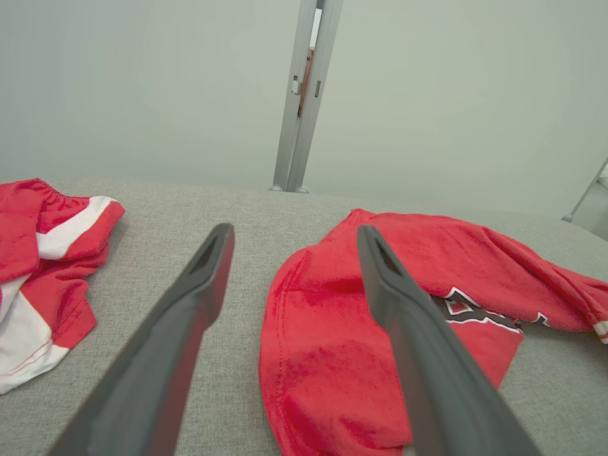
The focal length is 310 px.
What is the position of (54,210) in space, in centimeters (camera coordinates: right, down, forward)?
(-22.7, -1.6, 26.3)

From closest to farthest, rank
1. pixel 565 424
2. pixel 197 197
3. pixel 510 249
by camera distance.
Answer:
pixel 565 424 → pixel 510 249 → pixel 197 197

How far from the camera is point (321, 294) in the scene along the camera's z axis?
0.268 meters

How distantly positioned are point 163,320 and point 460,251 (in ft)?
0.932

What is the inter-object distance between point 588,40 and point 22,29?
4.031 ft

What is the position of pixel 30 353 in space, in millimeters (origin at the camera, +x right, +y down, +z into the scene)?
(-167, 77, 175)

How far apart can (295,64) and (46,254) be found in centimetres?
57.9

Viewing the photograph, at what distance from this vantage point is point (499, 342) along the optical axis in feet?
0.794

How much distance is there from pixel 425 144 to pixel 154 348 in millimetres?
841

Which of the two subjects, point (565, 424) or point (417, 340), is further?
point (565, 424)

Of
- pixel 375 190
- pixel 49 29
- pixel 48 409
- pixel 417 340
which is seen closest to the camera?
pixel 417 340

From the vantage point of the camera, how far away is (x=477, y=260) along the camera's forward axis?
0.949 feet

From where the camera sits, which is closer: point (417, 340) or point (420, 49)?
point (417, 340)

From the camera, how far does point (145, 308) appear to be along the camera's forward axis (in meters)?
0.228

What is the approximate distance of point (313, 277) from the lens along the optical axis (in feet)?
0.882

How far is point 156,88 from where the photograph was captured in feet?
1.962

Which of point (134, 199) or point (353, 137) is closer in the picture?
point (134, 199)

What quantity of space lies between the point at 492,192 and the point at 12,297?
1.064 metres

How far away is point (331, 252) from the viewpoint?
29.1 cm

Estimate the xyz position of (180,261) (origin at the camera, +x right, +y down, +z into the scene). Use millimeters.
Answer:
(-113, 31, 277)

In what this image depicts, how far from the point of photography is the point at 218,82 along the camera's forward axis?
61.9 cm

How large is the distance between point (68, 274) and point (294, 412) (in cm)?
18.3

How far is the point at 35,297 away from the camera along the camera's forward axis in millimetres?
190
